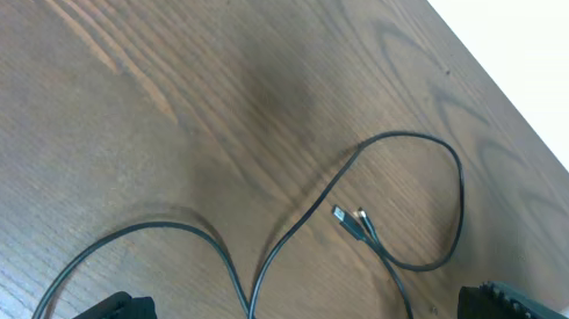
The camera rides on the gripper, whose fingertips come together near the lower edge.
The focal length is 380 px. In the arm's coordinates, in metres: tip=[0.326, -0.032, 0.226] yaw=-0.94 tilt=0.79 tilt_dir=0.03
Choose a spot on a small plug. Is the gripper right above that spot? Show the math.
Small plug: pixel (350, 224)
Where the gripper would land: (157, 259)
Offset right in the picture ~ 0.182 m
Offset up in the picture ~ 0.032 m
Picture right, in the arm's axes = (cos(yaw), sin(yaw)) = (cos(-0.94), sin(-0.94)) = (0.590, -0.808)
Picture up, in the arm's axes = (-sin(yaw), cos(yaw)) = (0.808, 0.590)
Move = offset right * picture right + offset up * picture up = 0.182 * (0.590, -0.808) + 0.032 * (0.808, 0.590) = (0.133, -0.128) m
New position = tip + move = (0.326, -0.032) + (0.133, -0.128) = (0.459, -0.160) m
Distance to move = sqrt(0.133**2 + (-0.128)**2) = 0.185 m
Lined up (within 0.02 m)? 0.185 >= 0.02, so no
